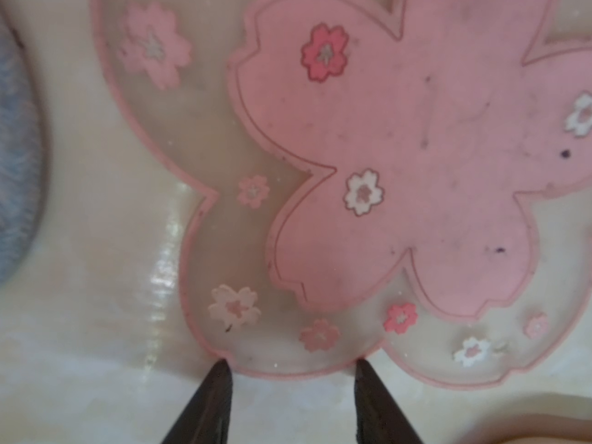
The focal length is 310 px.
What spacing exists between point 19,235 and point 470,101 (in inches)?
4.52

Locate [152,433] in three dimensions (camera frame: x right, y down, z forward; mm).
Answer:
(-47, 65, 106)

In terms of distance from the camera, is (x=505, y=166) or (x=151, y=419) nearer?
(x=505, y=166)

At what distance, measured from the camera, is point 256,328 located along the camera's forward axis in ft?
0.30

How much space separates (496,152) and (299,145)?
0.164 ft

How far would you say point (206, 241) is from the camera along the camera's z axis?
0.267ft

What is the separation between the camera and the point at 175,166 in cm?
7.3

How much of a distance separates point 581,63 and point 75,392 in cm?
16.1

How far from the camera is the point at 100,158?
0.07m

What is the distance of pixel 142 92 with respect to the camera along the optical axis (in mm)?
66

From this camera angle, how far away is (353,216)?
8.1cm

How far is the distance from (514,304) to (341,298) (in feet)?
0.18

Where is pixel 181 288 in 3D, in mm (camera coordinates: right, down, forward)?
(-32, 17, 86)

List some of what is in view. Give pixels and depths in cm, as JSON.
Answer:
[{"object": "pink flower coaster", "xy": [407, 157], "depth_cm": 7.6}]

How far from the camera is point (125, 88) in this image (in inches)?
2.59

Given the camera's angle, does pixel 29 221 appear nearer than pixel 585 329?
Yes

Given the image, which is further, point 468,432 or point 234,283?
point 468,432

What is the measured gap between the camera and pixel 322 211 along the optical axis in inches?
3.16
